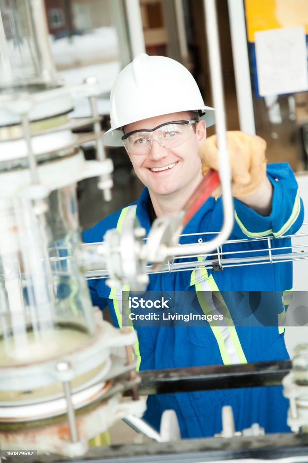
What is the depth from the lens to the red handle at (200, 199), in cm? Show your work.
Edge pixels: (218, 173), (182, 221)
Real size parallel to the image plane ≈ 7.0 cm
Size in pixels = √((218 - 182)² + (221 - 173)²) = 60 px
Focal length ≈ 1200 px
Depth = focal length · real size / size in pixels = 1200 · 7.0 / 60 = 140.0 cm
